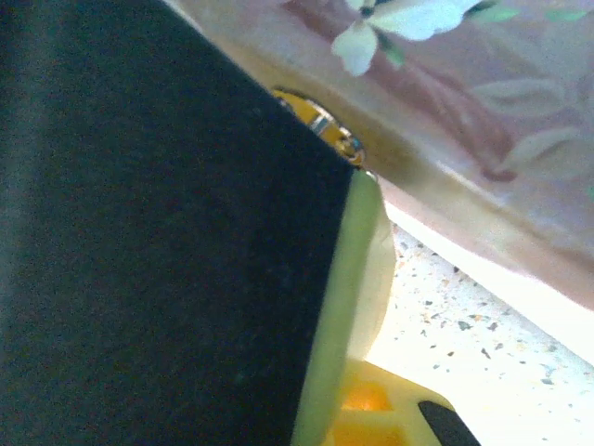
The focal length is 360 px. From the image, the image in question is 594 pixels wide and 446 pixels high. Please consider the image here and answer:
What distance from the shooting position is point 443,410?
6.1cm

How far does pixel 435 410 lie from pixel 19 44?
0.233ft

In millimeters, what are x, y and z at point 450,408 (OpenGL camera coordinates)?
(26, -31, -61)

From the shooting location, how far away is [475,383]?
13.3cm

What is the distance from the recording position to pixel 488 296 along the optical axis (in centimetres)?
13.5

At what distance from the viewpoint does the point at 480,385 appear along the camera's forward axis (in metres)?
0.133

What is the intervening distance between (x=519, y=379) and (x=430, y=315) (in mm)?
37

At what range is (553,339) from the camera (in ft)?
0.418

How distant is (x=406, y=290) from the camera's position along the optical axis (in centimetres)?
14.4

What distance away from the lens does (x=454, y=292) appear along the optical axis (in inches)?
5.47

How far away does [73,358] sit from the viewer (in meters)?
0.030

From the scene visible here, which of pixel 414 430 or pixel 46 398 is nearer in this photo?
pixel 46 398

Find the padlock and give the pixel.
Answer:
[332,130]

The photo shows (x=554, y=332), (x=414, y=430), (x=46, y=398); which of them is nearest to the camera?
(x=46, y=398)

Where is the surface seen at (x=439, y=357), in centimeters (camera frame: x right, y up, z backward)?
(5.4, -5.0, -13.8)

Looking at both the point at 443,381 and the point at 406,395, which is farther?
the point at 443,381

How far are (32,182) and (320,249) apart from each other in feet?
0.093
